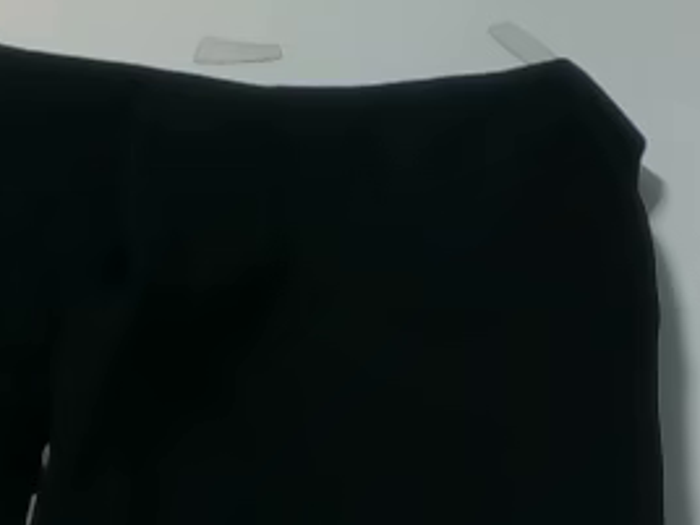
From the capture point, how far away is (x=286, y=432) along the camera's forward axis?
0.409 metres

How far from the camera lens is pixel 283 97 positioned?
0.509 meters

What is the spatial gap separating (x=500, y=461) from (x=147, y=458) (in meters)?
0.090

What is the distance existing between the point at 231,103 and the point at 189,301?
0.087m

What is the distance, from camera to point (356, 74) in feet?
1.838

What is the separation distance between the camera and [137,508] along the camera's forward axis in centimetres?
38.9

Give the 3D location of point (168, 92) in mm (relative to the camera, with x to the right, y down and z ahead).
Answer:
(-57, -54, 507)

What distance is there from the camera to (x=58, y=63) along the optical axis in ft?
1.696

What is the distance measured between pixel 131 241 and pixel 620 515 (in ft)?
0.524

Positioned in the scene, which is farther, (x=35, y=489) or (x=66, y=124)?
(x=66, y=124)

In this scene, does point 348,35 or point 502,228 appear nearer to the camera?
point 502,228

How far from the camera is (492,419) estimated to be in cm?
41.7

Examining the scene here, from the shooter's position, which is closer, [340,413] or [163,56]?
[340,413]

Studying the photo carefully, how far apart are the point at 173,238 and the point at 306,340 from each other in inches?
2.21

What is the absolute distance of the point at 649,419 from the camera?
17.14 inches

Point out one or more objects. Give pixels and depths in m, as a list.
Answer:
- black short sleeve [139, 398]: 0.414 m

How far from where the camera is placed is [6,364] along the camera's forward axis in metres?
0.428

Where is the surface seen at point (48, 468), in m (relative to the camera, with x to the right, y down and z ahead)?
(-0.074, 0.051, 0.398)
